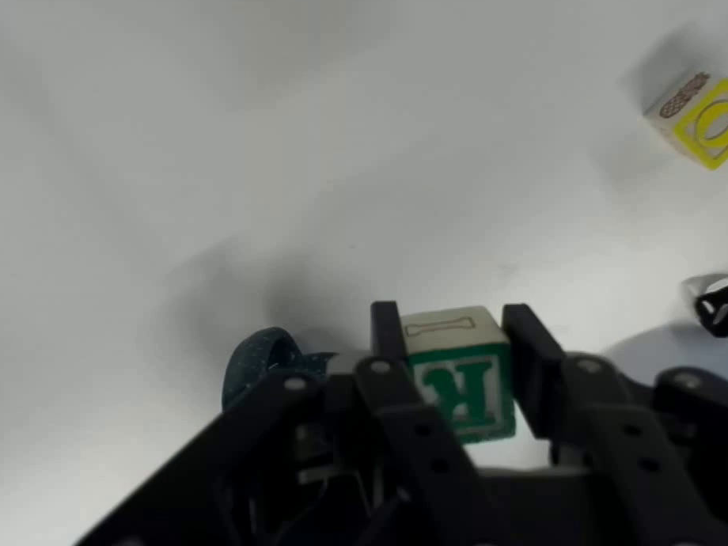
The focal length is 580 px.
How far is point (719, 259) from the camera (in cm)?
31.4
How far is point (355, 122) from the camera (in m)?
0.289
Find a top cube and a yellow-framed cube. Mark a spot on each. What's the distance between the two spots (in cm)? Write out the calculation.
Top cube: pixel (464, 396), depth ≈ 15.7 cm
Yellow-framed cube: pixel (720, 124), depth ≈ 25.4 cm
Gap in the image plane ≈ 16.3 cm
Depth gap = 25.4 - 15.7 = 9.7 cm
Straight-line distance = √(gap in the image plane² + depth gap²) = √(16.3² + 9.7²) = 19.0 cm
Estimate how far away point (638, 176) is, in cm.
29.5
